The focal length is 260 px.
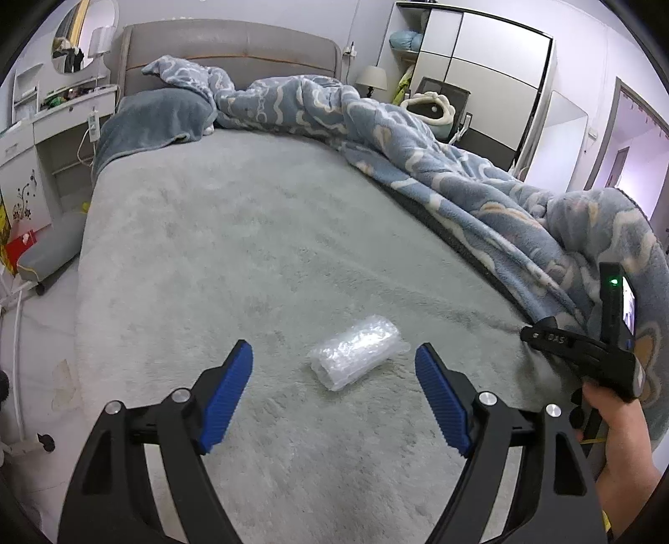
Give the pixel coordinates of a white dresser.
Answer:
(50, 138)

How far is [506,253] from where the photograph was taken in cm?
30.3

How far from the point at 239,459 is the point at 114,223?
343 mm

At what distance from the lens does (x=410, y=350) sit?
210 mm

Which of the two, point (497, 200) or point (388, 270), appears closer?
point (388, 270)

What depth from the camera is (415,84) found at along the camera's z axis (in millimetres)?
1672

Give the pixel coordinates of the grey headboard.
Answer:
[230, 45]

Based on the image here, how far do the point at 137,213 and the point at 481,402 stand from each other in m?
0.416

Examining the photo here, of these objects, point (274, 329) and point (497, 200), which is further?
point (497, 200)

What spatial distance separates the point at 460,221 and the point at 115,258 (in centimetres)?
47.6

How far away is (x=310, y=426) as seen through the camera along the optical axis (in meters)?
0.148

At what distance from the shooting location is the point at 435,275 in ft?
0.995

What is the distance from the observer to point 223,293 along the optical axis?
0.709ft

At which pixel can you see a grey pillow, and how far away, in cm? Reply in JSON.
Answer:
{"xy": [154, 121], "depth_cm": 51.5}

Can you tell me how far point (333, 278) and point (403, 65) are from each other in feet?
9.182

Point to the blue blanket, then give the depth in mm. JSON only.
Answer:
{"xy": [439, 159], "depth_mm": 449}

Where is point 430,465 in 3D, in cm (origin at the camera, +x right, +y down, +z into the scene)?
(6.8, 13.0, 13.3)

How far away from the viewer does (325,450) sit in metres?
0.137

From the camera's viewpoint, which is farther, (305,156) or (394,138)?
(305,156)

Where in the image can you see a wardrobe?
(480, 70)

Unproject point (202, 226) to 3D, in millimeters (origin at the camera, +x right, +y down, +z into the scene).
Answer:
(-160, -63, 286)

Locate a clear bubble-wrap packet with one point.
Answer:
(358, 350)

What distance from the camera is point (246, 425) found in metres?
0.139
